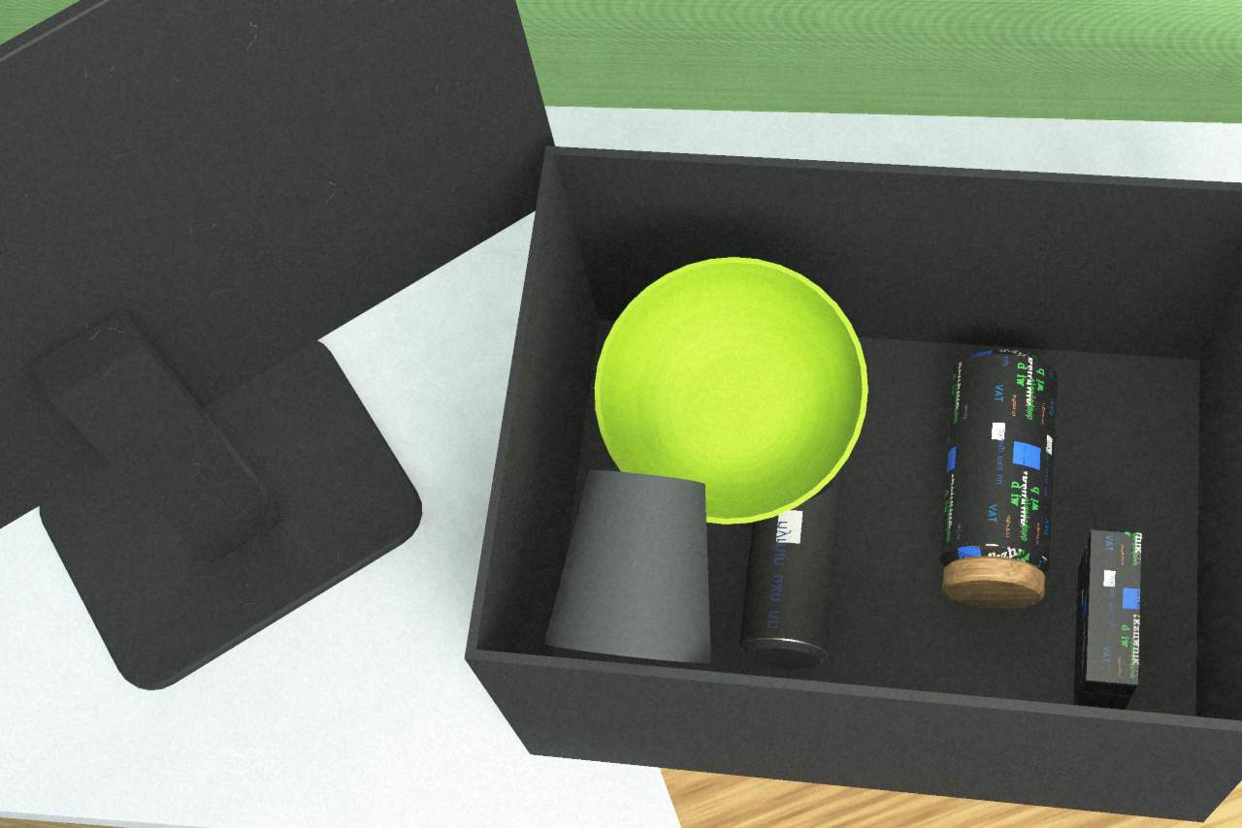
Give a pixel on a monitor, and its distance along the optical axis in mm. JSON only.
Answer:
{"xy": [219, 267], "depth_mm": 1015}

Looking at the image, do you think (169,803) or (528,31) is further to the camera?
(528,31)

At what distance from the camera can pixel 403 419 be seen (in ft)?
4.14

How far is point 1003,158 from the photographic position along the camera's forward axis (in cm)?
129.0

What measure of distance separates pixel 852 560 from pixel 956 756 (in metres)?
0.19

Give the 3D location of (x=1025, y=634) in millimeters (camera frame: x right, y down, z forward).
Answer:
(246, 134, 1158)

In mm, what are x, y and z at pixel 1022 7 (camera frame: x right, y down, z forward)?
(310, -315, 1472)

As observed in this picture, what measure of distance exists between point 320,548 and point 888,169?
443 millimetres

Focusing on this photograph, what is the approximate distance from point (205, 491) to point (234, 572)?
0.314ft

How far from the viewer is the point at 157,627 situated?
1.21 metres

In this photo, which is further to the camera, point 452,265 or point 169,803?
point 452,265

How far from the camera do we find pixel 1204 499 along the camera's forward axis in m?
1.16

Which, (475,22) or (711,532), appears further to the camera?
(711,532)

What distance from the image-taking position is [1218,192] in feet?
3.35

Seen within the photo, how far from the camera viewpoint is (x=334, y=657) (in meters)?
1.20

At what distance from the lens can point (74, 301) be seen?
0.97 m

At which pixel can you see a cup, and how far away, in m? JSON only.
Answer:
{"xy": [637, 570], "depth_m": 0.957}

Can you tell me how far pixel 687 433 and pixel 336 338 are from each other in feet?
1.05

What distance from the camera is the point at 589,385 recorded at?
1.25 m
